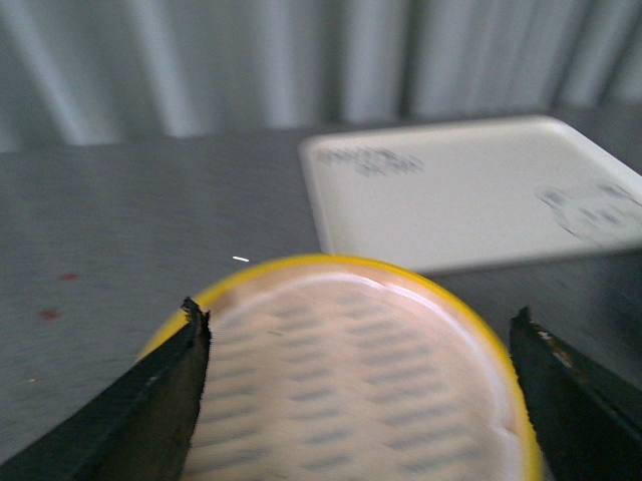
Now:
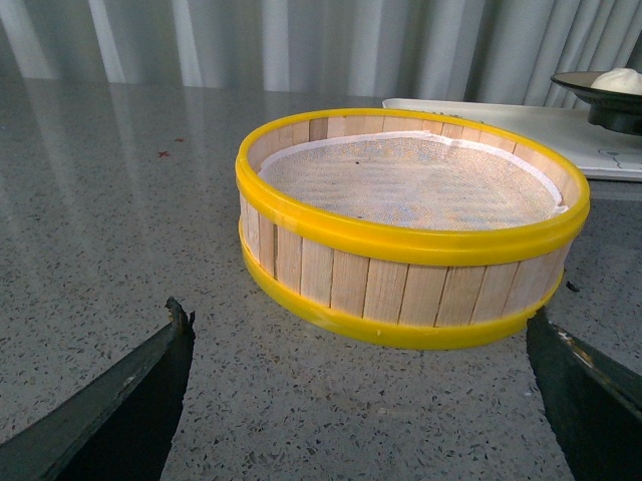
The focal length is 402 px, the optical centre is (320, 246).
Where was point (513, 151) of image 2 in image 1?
[451, 316]
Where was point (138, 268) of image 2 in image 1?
out of view
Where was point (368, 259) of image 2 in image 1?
out of view
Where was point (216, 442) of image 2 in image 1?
out of view
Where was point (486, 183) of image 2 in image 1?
[425, 353]
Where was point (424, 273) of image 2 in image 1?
out of view
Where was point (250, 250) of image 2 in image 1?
out of view
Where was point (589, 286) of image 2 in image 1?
out of view
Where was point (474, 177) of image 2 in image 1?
[412, 342]
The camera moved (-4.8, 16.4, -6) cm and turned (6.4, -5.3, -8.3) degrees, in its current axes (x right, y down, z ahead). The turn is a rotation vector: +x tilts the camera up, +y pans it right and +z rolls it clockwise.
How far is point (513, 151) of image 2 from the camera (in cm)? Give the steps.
In image 1: (451, 316)
Lens distortion: small
Corrected for the turn = (451, 316) rotated by (-6.4, 5.3, 8.3) degrees = (482, 389)
Disparity in y = 389 − 151 = 238 px
Pixels from centre = 389 − 246 = 143 px
Depth = (focal length × move down − pixels from centre × move ahead) / disparity = (402 × 16.4 − 143 × (-6)) / 238 = (6592.8 − (-858)) / 238 = 7450.8 / 238 = 31.3 cm
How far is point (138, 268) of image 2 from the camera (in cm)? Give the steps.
In image 1: out of view, so can't triangulate
Estimated depth ≈ 25.2 cm
